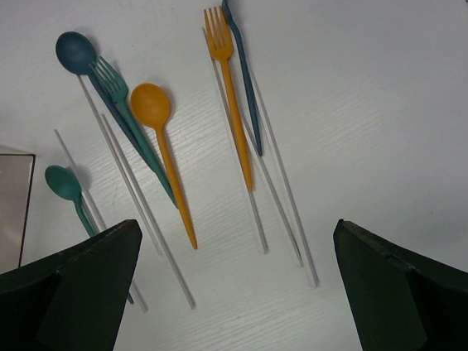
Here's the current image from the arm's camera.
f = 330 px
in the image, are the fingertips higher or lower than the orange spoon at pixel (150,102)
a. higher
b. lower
b. lower
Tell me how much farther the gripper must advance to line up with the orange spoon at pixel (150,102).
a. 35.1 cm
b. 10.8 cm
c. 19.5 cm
c. 19.5 cm
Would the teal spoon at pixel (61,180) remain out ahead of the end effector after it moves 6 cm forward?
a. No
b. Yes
b. Yes
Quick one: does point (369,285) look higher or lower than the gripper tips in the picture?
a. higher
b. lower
b. lower
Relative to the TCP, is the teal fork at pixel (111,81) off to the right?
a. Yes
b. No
b. No
